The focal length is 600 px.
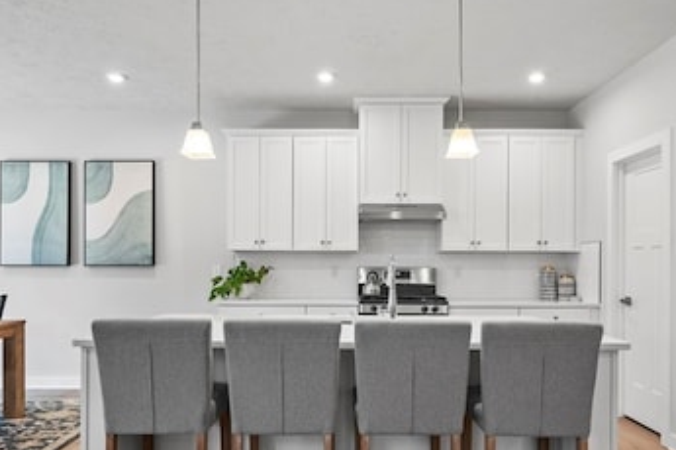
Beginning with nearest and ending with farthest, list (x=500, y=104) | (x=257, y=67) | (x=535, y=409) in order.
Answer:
(x=535, y=409), (x=257, y=67), (x=500, y=104)

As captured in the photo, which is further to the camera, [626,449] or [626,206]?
[626,206]

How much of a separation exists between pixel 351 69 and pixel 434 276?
83.1 inches

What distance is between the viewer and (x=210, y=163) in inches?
231

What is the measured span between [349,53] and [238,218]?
1873 mm

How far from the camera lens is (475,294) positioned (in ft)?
18.5

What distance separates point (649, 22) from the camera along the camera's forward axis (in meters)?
3.76

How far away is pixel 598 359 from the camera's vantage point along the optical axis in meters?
2.37

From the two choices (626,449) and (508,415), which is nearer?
(508,415)

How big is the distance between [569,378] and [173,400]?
1509 millimetres

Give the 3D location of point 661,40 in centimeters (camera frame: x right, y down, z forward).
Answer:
(215, -122, 404)

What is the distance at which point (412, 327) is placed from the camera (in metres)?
2.23

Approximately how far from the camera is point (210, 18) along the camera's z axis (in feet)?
12.2

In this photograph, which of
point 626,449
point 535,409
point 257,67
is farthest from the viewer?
point 257,67

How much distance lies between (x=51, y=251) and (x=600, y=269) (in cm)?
503

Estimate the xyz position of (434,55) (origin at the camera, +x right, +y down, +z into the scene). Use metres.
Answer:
(0.68, -1.19, 4.33)

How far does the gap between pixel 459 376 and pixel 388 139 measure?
3356 mm

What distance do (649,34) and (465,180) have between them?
1.92 metres

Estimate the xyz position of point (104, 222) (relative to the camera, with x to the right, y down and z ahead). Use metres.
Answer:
(-2.25, -0.02, 5.79)

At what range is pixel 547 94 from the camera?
212 inches

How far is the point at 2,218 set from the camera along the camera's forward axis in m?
5.81

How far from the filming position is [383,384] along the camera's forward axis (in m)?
2.23

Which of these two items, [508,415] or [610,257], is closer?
[508,415]
